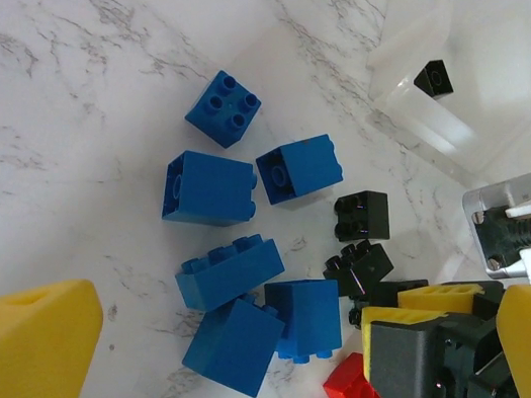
[request] Going by the picture from the wrist, should the gripper shift up or shift down to point at the marble at pixel [101, 36]?
[reply] up
[request] Horizontal alignment with the marble at pixel [101, 36] requires moving which way, left or right?
[reply] left
[request] What is the remaining forward travel for the fingers to reach the marble at pixel [101, 36] (cm)?
[reply] roughly 15.7 centimetres
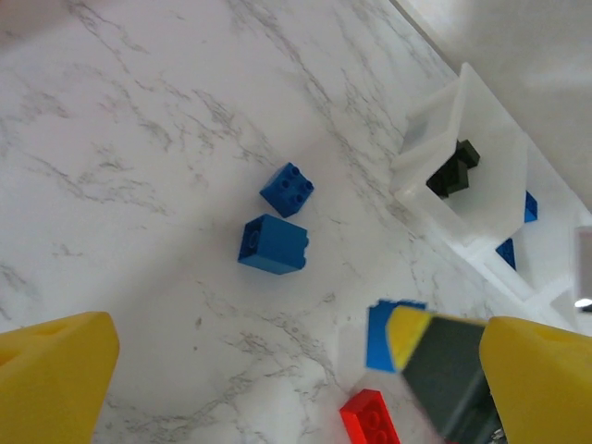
[request] Going by the picture from the wrist, should the gripper shift up or shift down to point at the marble at pixel [151, 115]?
[reply] up
[request] Horizontal alignment with the marble at pixel [151, 115] requires moving which way, left or right?
[reply] left
[request] What is the remaining forward travel for the fingers to reach the marble at pixel [151, 115] (cm)?
[reply] roughly 19.5 centimetres
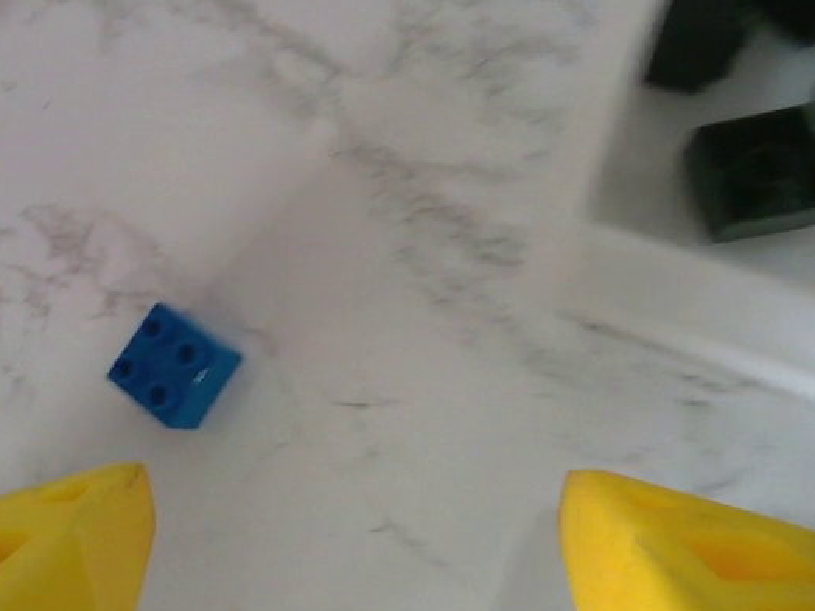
[request] Horizontal alignment with the blue lego at pixel [174, 367] requires moving which way, left or right?
[reply] left
[request] What is the remaining forward travel for the fingers to reach the blue lego at pixel [174, 367] (cm)?
[reply] roughly 9.8 centimetres
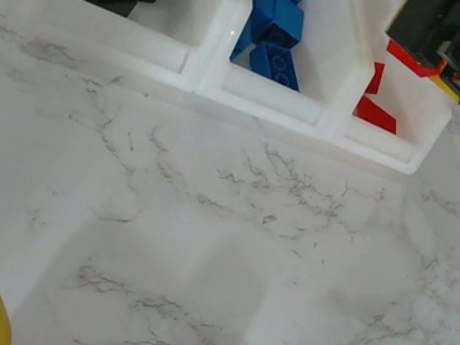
[request] What is the remaining forward travel for the fingers to reach the marble at pixel [246, 296] (cm)?
[reply] roughly 17.6 centimetres
